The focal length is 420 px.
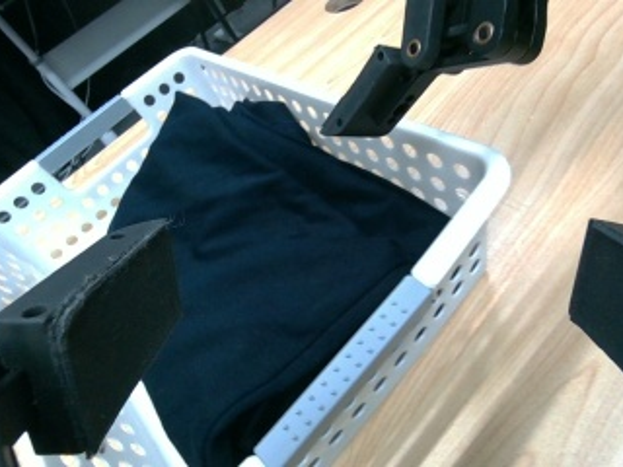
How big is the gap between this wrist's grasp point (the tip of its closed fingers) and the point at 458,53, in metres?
0.062

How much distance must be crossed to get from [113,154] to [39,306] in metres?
0.384

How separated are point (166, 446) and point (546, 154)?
0.281 m

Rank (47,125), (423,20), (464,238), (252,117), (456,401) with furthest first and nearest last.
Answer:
(47,125) > (252,117) > (456,401) > (464,238) > (423,20)

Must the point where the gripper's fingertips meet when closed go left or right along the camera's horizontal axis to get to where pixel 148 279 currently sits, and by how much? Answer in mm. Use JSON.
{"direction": "left", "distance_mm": 48}

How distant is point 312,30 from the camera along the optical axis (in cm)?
46.6

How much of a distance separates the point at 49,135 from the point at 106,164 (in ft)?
6.151

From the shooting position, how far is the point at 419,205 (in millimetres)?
222

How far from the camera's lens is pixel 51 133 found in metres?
1.950

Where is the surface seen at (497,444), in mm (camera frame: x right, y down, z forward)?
(82, 93, 180)

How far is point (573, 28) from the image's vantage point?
0.318 meters

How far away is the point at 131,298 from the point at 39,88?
216.5 centimetres

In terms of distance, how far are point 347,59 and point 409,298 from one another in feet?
1.060

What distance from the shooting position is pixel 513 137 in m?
0.277

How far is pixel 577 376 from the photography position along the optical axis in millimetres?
184

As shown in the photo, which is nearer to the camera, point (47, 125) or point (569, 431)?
point (569, 431)

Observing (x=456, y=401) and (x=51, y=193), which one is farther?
(x=51, y=193)

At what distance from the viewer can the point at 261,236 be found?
9.64 inches

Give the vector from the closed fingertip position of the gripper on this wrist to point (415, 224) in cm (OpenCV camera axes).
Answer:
(3.8, -1.1, 10.8)

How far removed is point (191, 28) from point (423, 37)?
2.290 metres

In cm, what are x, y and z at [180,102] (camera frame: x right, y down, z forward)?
(-8.9, -9.0, 29.4)

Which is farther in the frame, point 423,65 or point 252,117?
point 252,117

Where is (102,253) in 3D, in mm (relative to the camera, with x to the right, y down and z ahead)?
(-37, 4, 76)

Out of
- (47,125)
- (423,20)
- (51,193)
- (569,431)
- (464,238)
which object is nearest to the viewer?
(423,20)

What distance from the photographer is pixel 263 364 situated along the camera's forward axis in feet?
0.578

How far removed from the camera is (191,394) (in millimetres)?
182

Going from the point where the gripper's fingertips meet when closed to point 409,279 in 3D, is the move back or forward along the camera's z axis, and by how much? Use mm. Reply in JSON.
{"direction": "forward", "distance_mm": 36}
